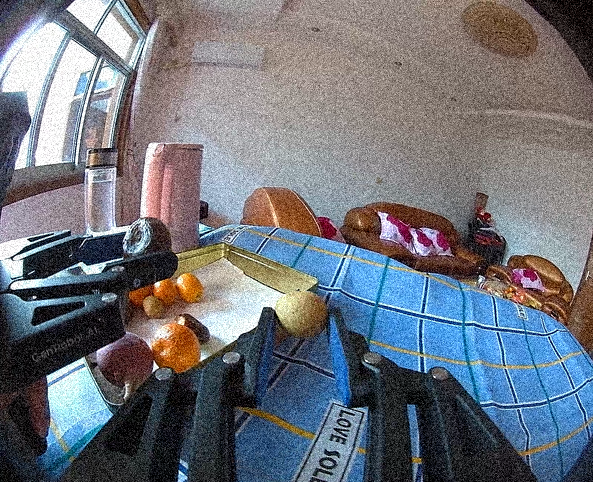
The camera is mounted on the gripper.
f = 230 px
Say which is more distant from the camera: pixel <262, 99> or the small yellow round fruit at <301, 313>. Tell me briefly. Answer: pixel <262, 99>
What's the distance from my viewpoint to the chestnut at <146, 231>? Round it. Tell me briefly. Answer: Somewhere near 13 cm.
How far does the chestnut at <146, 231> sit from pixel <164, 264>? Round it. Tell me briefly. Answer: Around 3 cm.
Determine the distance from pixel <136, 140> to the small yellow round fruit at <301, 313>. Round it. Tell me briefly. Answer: Approximately 257 cm.
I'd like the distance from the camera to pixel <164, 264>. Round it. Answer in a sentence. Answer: That's 12 cm.
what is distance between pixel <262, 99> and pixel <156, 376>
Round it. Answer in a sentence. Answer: They're about 268 cm apart.
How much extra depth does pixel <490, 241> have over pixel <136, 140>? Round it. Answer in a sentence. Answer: My estimate is 101 cm.
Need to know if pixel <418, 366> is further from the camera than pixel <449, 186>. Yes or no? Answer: no
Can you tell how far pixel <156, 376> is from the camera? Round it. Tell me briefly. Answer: Depth: 6 cm.
